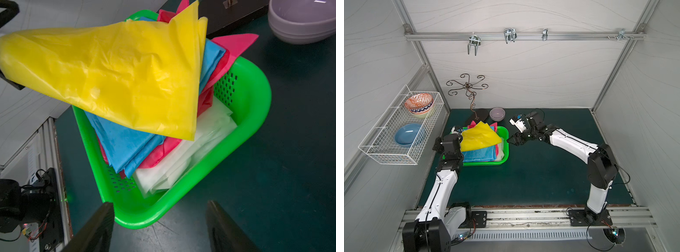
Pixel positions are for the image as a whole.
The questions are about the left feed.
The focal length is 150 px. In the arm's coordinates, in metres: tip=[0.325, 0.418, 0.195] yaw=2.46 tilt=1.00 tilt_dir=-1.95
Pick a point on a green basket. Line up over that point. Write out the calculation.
Green basket: at (259, 91)
Spot straight below the gripper: (203, 212)
Error right in the image: about 0.098 m
Error up in the image: about 0.125 m
Image right, in the arm's axes = (cos(yaw), sin(yaw)) = (cos(2.46), sin(2.46)) = (-0.777, 0.630)
Image up, in the arm's axes = (-sin(yaw), cos(yaw)) = (-0.630, -0.777)
Move = error right * image right + error up * image up = 0.098 * (-0.777, 0.630) + 0.125 * (-0.630, -0.777) = (-0.155, -0.035) m
Target = tip + move = (0.325, 0.418) + (-0.155, -0.035) = (0.170, 0.383) m
Length of the move = sqrt((-0.155)^2 + (-0.035)^2) = 0.159 m
Lined up before the move (within 0.02 m)? 0.159 >= 0.02, so no
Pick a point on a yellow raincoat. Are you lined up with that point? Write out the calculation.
Yellow raincoat: at (122, 74)
Spot straight below the gripper: (203, 212)
Error right in the image: about -0.055 m
Error up in the image: about 0.149 m
Image right, in the arm's axes = (cos(yaw), sin(yaw)) = (cos(2.46), sin(2.46)) = (-0.777, 0.630)
Image up, in the arm's axes = (-sin(yaw), cos(yaw)) = (-0.630, -0.777)
Move = error right * image right + error up * image up = -0.055 * (-0.777, 0.630) + 0.149 * (-0.630, -0.777) = (-0.051, -0.150) m
Target = tip + move = (0.325, 0.418) + (-0.051, -0.150) = (0.274, 0.268) m
Length of the move = sqrt((-0.051)^2 + (-0.150)^2) = 0.158 m
Lined up (within 0.02 m)? 0.158 >= 0.02, so no
